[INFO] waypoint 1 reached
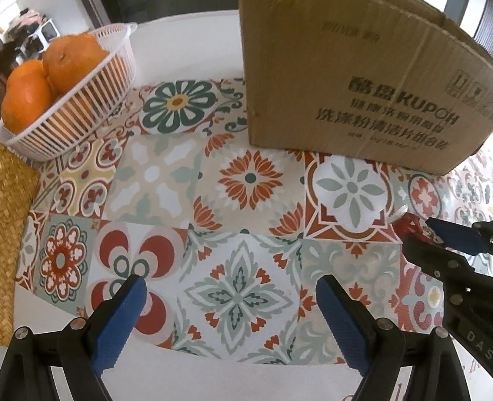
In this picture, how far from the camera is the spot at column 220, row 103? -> 0.240 m.
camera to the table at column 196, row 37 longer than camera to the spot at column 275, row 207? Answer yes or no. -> Yes.
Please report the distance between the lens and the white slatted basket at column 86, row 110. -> 0.204 m.
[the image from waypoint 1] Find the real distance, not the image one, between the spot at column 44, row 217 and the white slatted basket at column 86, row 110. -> 0.138 m.
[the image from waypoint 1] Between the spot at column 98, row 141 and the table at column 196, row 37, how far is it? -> 0.255 m.
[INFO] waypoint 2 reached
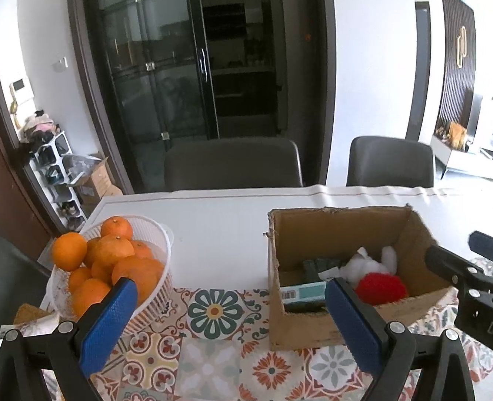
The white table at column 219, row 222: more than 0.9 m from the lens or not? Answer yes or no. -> No.
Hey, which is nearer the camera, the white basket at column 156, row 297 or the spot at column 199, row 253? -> The white basket at column 156, row 297.
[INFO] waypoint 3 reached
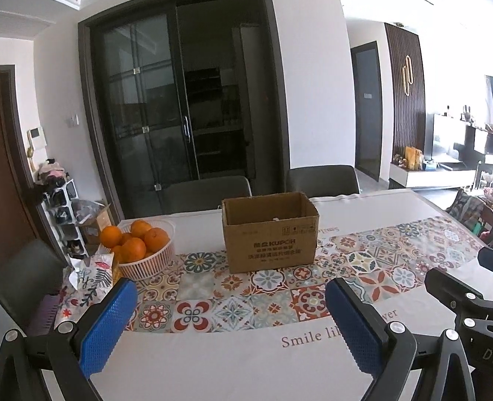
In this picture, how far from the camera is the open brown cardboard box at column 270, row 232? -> 0.536 m.
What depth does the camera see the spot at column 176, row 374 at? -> 0.321 m.
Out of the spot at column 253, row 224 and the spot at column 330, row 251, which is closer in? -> The spot at column 253, row 224.
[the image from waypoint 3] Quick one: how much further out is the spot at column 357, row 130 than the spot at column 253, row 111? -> 1.990 m.
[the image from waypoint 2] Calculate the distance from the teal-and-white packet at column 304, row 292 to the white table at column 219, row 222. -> 0.283 m.
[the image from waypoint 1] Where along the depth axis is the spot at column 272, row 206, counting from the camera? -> 0.187 m.
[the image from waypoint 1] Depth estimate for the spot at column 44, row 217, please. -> 0.193 m.
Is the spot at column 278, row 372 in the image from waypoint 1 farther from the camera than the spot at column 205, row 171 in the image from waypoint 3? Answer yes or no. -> No.
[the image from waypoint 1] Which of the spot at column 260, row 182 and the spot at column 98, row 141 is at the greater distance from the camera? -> The spot at column 98, row 141.
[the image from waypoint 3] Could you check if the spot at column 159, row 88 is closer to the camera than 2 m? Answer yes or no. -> Yes.
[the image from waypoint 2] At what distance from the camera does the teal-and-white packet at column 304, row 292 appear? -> 0.280 m.
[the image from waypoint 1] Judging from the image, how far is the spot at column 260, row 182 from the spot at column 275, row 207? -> 0.027 m.
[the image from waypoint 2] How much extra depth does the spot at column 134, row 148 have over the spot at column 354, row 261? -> 1.222 m.
